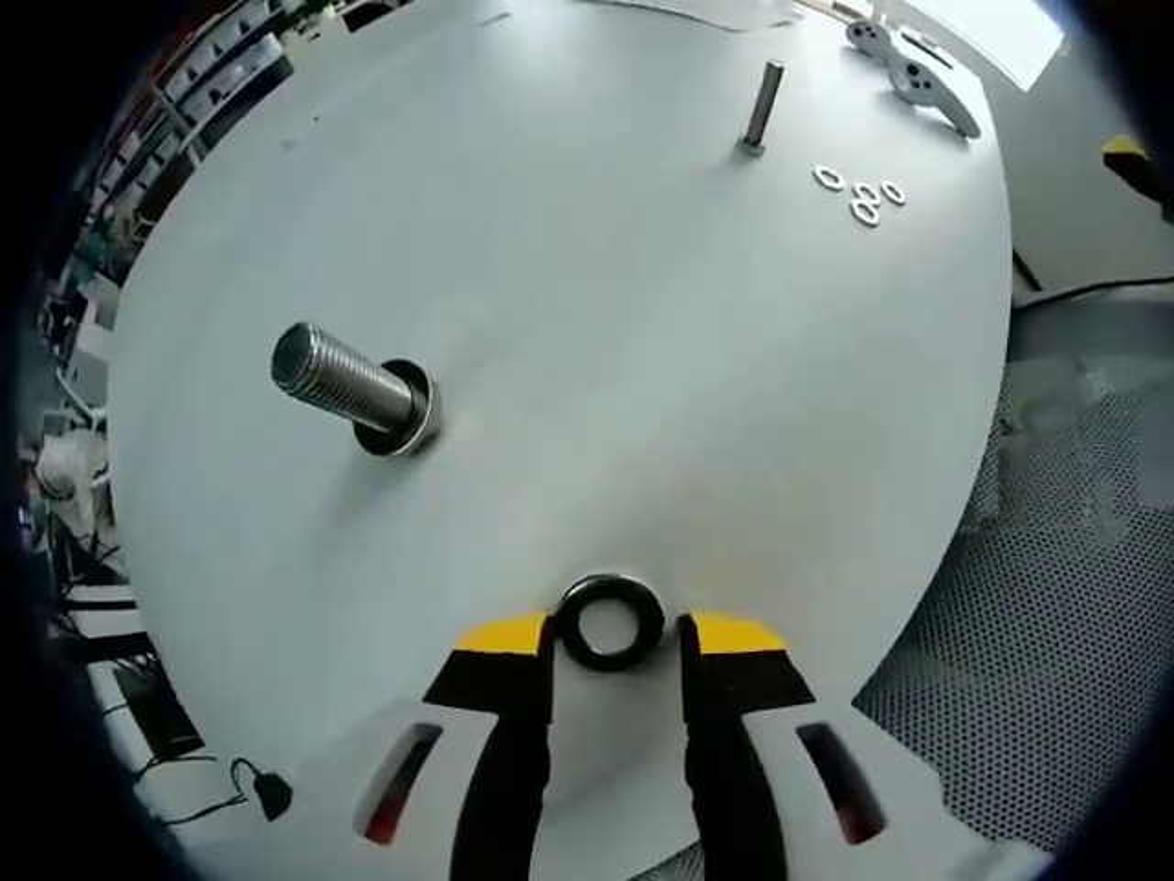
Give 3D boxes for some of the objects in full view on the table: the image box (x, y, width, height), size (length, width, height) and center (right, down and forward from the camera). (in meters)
large metal bolt: [271, 323, 167, 132]; [0.033, 0.028, 0.067]; [-0.066, -0.013, 0.107] m

